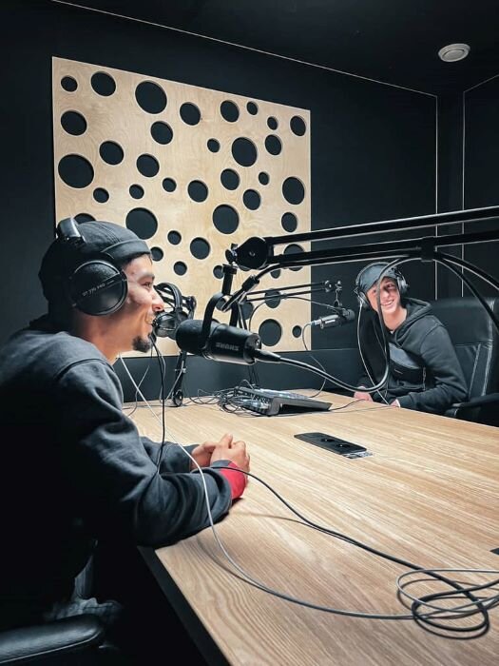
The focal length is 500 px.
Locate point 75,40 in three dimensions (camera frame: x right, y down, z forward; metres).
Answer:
(-0.80, -1.34, 2.29)

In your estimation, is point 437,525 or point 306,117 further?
point 306,117

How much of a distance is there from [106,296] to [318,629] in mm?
719

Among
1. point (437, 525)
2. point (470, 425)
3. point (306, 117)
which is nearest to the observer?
point (437, 525)

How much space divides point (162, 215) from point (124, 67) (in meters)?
0.72

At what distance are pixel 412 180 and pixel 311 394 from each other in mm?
1690

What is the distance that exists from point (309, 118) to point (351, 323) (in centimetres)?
122

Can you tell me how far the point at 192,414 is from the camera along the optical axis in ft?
6.28

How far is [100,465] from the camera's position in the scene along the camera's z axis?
0.77 metres

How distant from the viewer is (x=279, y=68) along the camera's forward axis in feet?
9.22

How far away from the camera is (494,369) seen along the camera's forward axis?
2.46 m

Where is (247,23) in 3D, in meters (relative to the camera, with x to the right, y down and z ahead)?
(-0.01, -1.53, 2.48)

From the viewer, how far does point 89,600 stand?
969 millimetres

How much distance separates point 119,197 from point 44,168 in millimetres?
342

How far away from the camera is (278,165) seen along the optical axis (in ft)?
9.05

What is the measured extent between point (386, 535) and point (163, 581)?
360mm

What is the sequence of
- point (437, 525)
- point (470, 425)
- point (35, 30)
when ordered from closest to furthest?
point (437, 525)
point (470, 425)
point (35, 30)

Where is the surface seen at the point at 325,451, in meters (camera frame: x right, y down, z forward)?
(0.20, 0.31, 1.33)

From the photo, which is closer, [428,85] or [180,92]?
[180,92]

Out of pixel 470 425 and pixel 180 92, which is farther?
pixel 180 92

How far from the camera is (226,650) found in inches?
21.1

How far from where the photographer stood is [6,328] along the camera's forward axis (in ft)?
7.11

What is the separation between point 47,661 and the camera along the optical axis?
67 cm
